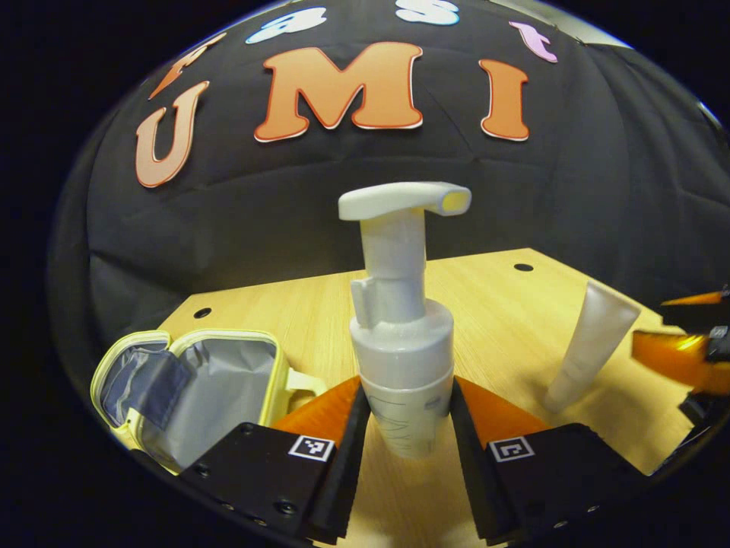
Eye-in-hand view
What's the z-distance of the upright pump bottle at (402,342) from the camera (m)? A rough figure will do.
0.09
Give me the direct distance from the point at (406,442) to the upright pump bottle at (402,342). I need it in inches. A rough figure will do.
4
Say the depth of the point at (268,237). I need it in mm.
556
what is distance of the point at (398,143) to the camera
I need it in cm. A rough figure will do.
48
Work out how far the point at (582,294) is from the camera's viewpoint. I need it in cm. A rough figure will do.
37
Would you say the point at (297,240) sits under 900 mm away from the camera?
yes
